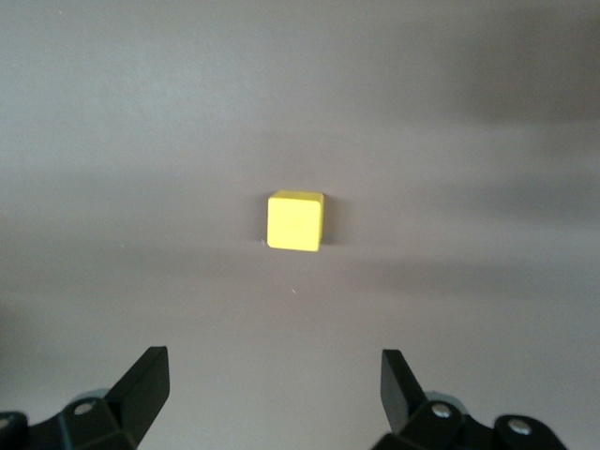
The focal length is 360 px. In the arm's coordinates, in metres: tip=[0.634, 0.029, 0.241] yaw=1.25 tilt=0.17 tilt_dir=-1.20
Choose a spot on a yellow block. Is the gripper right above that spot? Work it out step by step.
Yellow block: at (294, 222)
Spot straight below the gripper: (315, 243)
Offset right in the picture ≈ -0.020 m
Offset up in the picture ≈ 0.021 m
Picture right, in the arm's axes = (cos(yaw), sin(yaw)) = (cos(1.25), sin(1.25)) = (0.315, 0.949)
Picture up, in the arm's axes = (-sin(yaw), cos(yaw)) = (-0.949, 0.315)
Move = offset right × picture right + offset up × picture up = -0.020 × (0.315, 0.949) + 0.021 × (-0.949, 0.315) = (-0.026, -0.012) m
New position = tip + move = (0.634, 0.029) + (-0.026, -0.012) = (0.608, 0.017) m
Length of the move = √((-0.026)² + (-0.012)²) = 0.029 m
Lined up (within 0.02 m)? 0.029 ≥ 0.02, so no
